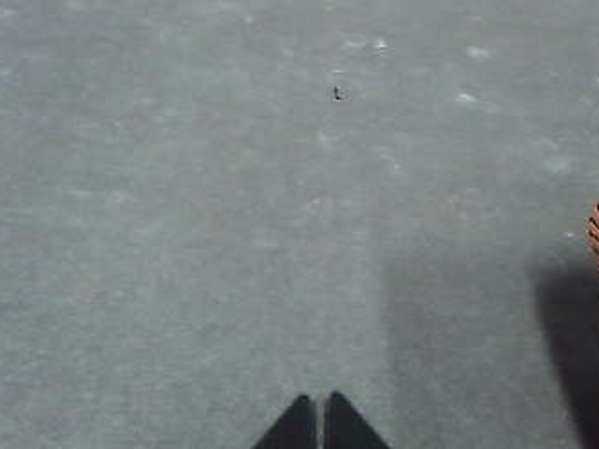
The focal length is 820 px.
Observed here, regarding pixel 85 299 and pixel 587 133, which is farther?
pixel 587 133

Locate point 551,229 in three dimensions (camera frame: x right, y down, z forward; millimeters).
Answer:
(119, 2, 386)

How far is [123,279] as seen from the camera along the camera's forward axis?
33.0 cm

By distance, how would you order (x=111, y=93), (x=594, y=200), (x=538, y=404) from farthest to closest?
(x=111, y=93)
(x=594, y=200)
(x=538, y=404)

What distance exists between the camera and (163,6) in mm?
567

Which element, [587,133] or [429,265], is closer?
[429,265]

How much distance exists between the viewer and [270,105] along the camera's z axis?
0.46 metres

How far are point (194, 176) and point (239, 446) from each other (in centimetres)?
16.3

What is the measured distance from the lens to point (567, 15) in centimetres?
62.9

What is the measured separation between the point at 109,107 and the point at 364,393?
0.23 meters

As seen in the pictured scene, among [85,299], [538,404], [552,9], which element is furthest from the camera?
[552,9]

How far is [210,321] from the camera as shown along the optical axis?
31.4cm

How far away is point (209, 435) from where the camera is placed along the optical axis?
270 mm

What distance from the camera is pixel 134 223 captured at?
361 millimetres

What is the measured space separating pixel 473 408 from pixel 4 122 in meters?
0.27

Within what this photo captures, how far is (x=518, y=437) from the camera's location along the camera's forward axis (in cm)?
28.0

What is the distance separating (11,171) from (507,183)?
0.24 m

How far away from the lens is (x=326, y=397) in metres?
0.28

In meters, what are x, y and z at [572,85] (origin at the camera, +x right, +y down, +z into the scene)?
(0.175, -0.089, 0.520)

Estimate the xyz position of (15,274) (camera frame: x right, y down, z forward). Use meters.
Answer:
(-0.111, 0.019, 0.327)

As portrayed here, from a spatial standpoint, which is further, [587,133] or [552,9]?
[552,9]

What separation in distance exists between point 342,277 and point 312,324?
0.03 metres
